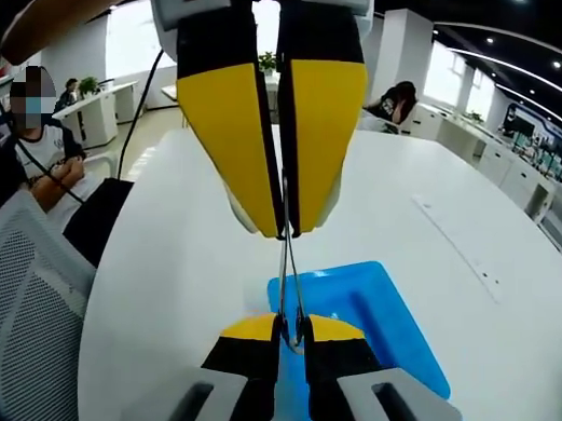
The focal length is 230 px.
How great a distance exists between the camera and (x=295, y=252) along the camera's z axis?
296 mm

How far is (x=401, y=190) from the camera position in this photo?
45.7 centimetres

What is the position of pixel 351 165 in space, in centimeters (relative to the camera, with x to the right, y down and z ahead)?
(16.8, -10.9, 52.6)

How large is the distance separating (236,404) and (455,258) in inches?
15.73

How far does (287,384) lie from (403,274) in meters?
0.210

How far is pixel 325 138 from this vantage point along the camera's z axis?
54mm

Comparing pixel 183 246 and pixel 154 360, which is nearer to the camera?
pixel 154 360

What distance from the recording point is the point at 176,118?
335.2 centimetres

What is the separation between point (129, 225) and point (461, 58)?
6.134m

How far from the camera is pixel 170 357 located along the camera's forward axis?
16.8cm

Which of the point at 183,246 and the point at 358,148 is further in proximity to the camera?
the point at 358,148

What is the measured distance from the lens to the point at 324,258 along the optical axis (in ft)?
0.954

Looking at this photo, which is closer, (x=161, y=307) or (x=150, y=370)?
(x=150, y=370)

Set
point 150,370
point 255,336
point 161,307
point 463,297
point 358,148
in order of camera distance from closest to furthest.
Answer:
1. point 255,336
2. point 150,370
3. point 161,307
4. point 463,297
5. point 358,148

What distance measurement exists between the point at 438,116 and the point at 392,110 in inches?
42.19

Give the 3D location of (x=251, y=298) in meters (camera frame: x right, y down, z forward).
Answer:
(-0.033, 0.096, 0.236)

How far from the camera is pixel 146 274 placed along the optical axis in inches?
9.51

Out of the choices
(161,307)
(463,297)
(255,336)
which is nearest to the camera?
(255,336)

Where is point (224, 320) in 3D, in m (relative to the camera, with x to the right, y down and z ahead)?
(-0.059, 0.112, 0.212)

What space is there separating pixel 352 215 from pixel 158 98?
15.397 feet

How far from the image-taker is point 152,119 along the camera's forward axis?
132.50 inches

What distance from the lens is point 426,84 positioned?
3432mm

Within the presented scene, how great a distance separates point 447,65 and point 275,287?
220.13 inches
